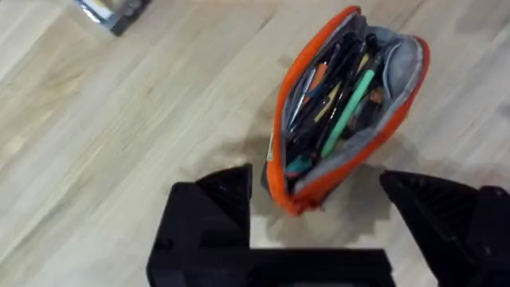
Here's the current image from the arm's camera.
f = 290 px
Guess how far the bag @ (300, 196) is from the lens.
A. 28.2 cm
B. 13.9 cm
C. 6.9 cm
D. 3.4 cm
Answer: A.
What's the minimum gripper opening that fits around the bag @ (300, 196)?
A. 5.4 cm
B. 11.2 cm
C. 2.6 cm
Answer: B.
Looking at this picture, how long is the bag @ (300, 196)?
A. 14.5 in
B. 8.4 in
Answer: B.
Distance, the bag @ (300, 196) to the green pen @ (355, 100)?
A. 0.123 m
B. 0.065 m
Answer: A.
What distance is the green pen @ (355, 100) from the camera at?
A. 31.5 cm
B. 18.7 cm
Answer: A.
